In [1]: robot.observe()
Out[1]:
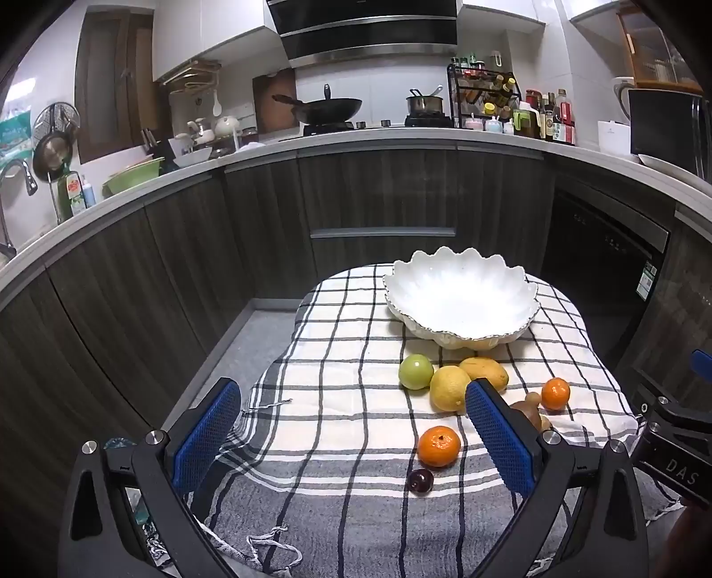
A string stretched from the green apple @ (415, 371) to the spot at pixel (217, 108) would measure 174.7cm.
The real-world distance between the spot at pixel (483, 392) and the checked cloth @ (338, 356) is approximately 35.0cm.
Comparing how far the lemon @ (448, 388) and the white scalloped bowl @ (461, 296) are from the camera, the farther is the white scalloped bowl.
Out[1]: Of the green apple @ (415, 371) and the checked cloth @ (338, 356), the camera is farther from the checked cloth.
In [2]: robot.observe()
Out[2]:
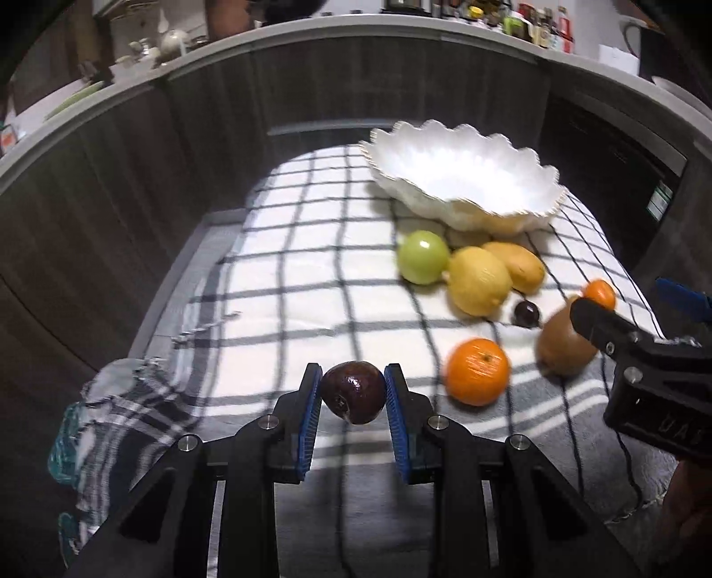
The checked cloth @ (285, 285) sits 25.9cm from the camera.
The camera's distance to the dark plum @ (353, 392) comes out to 10.5cm.
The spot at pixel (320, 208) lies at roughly 34.0cm from the camera.
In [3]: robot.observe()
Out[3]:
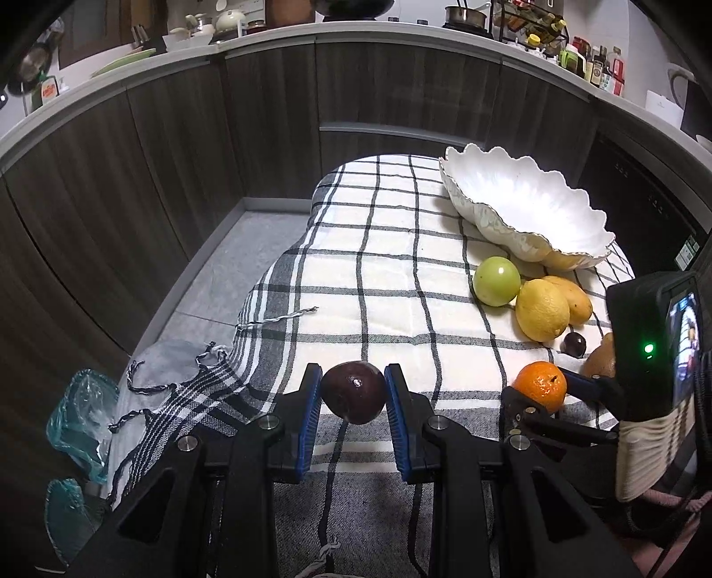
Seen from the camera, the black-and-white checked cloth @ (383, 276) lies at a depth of 27.4cm.
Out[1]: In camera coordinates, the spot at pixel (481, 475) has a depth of 23.7cm.
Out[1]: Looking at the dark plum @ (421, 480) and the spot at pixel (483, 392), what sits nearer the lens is the spot at pixel (483, 392).
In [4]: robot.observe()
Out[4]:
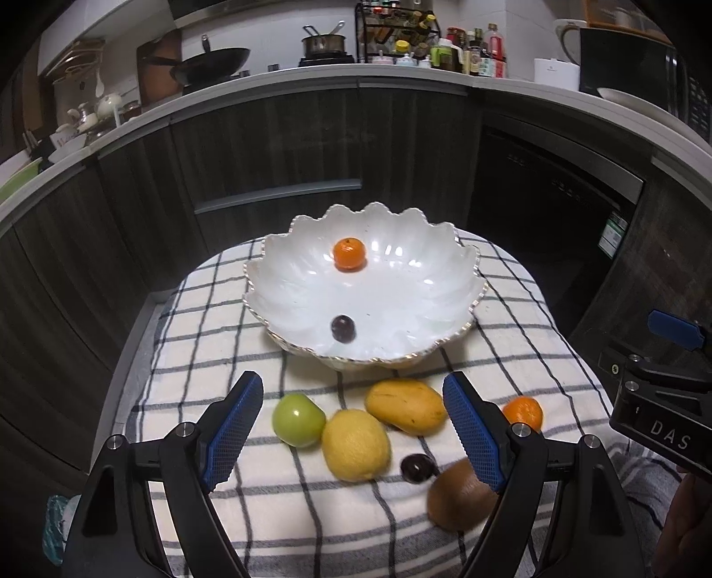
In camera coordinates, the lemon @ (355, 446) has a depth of 18.0cm.
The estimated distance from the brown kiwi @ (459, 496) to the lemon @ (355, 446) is 8.7cm.
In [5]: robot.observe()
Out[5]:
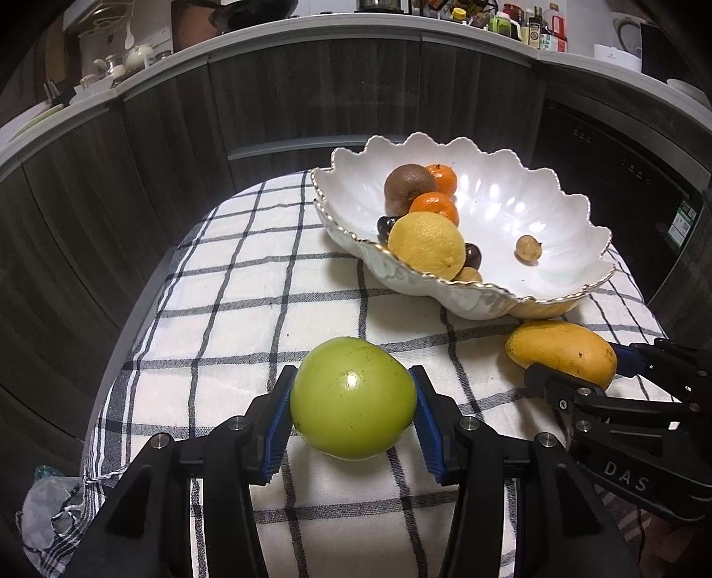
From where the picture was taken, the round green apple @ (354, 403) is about 8.2cm away.
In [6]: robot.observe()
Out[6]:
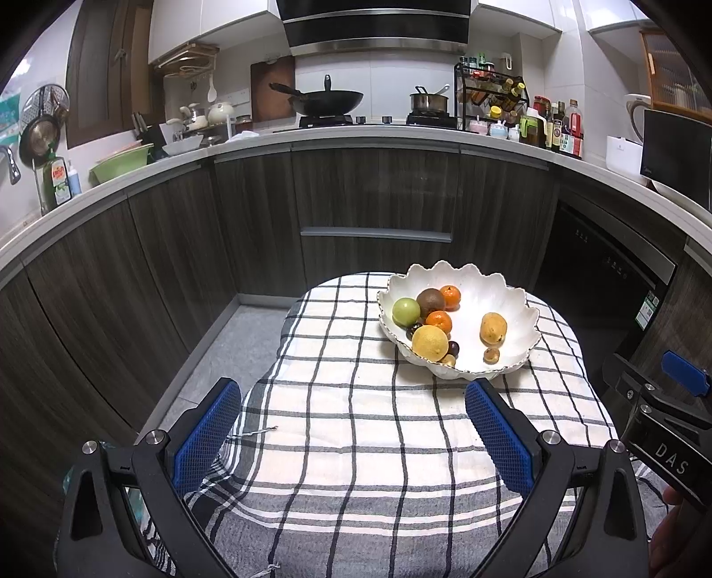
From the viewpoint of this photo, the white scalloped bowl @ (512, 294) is 46.1cm away.
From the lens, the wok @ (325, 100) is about 87.1cm away.
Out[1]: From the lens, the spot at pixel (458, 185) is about 88.5cm away.
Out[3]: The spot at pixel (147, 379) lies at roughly 14.4cm from the camera.
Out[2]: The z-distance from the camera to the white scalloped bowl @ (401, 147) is 38.2cm.
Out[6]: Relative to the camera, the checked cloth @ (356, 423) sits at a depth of 33.7cm.
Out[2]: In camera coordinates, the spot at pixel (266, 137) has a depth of 81.9cm.
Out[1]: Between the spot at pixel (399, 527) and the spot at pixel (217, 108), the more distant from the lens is the spot at pixel (217, 108).
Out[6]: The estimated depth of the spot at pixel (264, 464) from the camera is 28.2cm.
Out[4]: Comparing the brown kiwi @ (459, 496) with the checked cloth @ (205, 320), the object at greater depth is the checked cloth.
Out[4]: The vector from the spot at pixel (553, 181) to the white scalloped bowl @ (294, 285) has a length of 61.1cm.
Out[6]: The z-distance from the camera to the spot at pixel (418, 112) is 90.4cm.
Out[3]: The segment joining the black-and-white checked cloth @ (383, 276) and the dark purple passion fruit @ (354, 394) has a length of 18.6cm.
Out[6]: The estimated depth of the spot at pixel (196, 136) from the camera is 85.3cm.
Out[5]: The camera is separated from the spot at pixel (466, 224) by 26.9cm.
